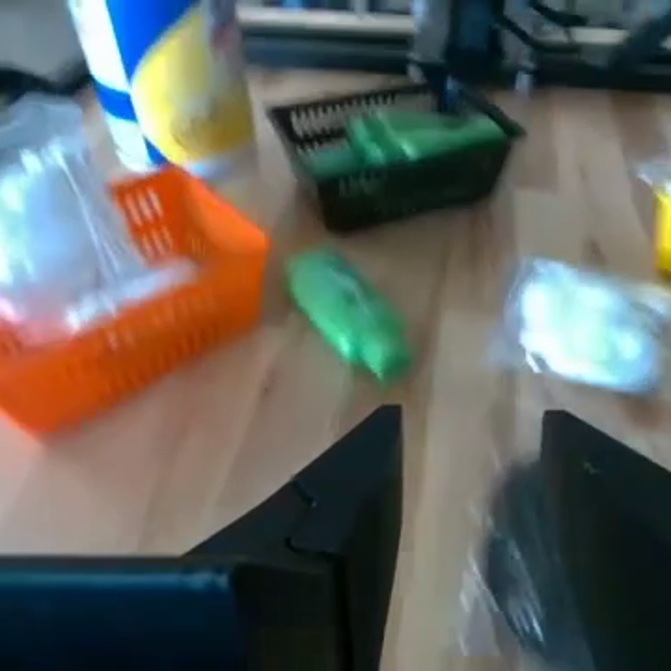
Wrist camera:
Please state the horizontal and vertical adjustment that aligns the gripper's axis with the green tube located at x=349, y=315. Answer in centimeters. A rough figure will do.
Move the gripper 5cm to the left and 4cm down.
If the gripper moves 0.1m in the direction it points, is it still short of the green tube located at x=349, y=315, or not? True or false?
True
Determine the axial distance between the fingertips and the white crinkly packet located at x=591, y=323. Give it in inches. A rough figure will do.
Something like 8in.
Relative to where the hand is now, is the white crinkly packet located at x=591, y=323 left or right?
Confirmed: right.
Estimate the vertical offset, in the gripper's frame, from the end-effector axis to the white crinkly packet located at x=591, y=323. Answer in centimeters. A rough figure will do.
It's 4cm down.
